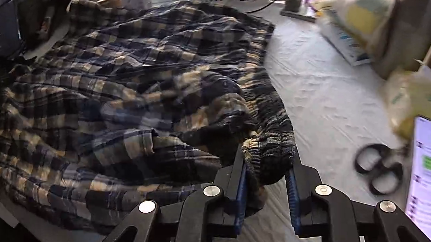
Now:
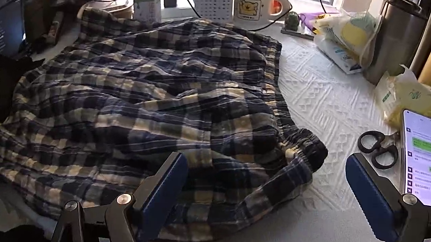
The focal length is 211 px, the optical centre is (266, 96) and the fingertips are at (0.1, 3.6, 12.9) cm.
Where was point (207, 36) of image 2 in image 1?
[192, 21]
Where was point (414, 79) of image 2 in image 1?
out of view
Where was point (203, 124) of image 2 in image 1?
[163, 124]
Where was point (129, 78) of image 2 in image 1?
[100, 79]
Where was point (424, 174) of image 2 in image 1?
out of view
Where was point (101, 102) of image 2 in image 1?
[73, 104]
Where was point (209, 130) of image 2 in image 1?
[168, 130]
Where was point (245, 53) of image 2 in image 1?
[229, 36]
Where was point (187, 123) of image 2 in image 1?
[146, 123]
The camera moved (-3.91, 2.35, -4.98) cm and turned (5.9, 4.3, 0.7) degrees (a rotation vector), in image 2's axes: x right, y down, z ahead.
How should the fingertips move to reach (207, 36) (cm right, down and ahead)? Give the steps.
In image 1: (192, 21)
Lens distortion: too large to triangulate
Depth ≈ 33.7 cm
Right of the camera ≈ -9.9 cm
Down from the camera ≈ -10.2 cm
Offset = (right, down, depth) − fingertips = (-9.9, -10.2, 33.7) − (0.1, 3.6, 12.9) = (-10.0, -13.8, 20.8) cm
Between the fingers? no
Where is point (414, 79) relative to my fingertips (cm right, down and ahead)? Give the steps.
In image 1: out of view, so can't triangulate
Depth ≈ 26.2 cm
Right of the camera ≈ 22.5 cm
Down from the camera ≈ -2.6 cm
Offset = (right, down, depth) − fingertips = (22.5, -2.6, 26.2) − (0.1, 3.6, 12.9) = (22.4, -6.2, 13.3) cm
Between the fingers? no
